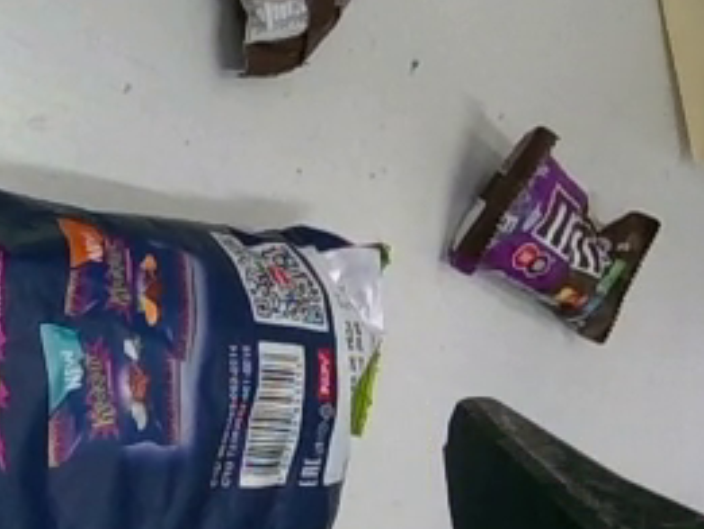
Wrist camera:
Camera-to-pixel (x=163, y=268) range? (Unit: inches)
The depth is 10.1 in.
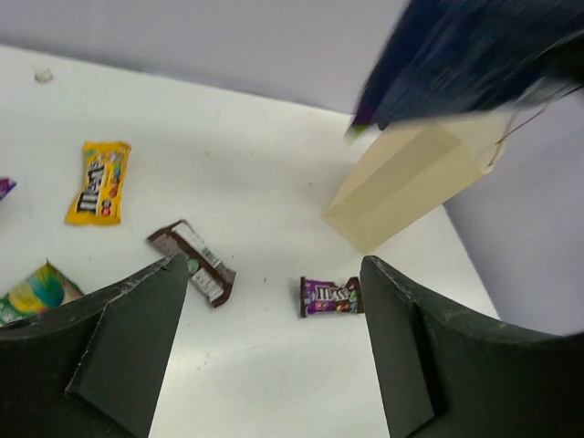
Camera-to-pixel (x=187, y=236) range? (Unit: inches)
The depth is 19.9 in.
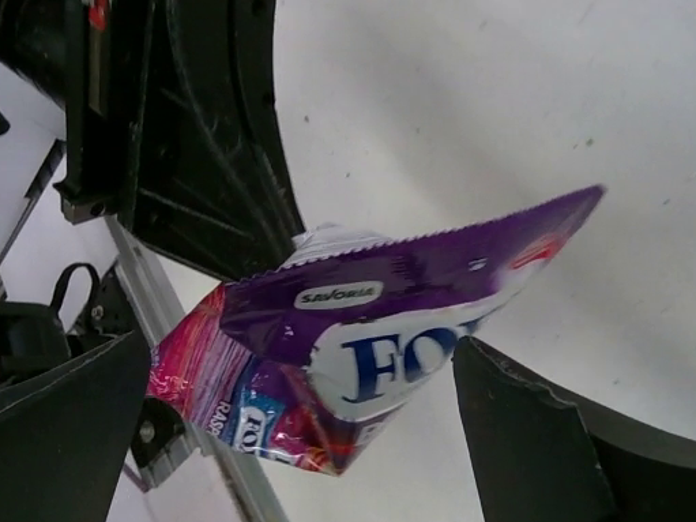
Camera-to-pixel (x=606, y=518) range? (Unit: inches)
The depth is 2.8 in.
